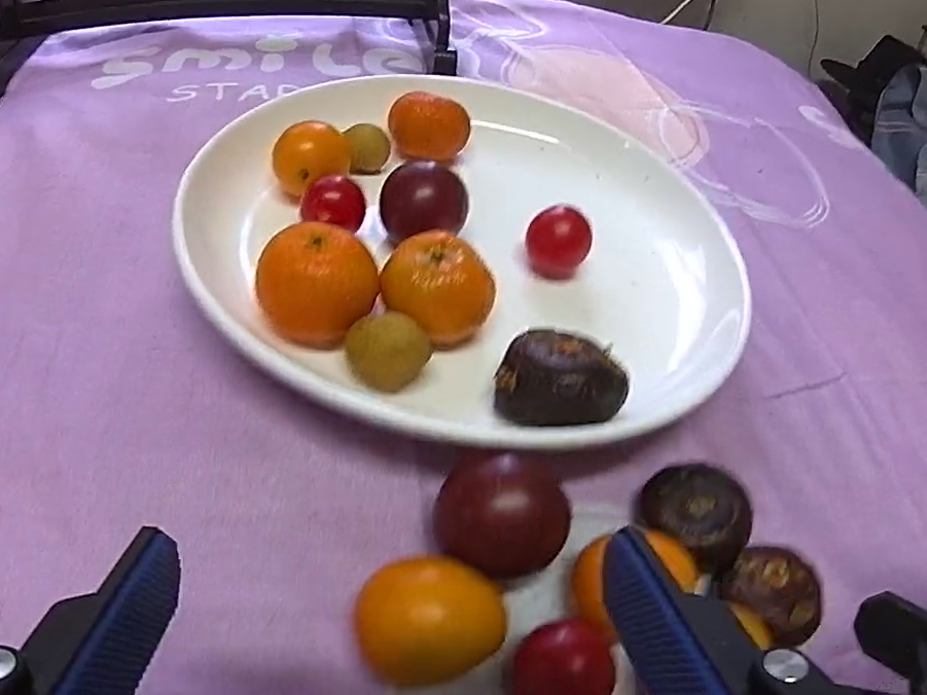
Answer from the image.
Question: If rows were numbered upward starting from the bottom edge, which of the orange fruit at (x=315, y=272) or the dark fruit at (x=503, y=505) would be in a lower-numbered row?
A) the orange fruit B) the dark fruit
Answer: B

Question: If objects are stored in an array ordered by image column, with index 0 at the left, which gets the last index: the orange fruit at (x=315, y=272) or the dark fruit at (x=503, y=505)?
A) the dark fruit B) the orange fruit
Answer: A

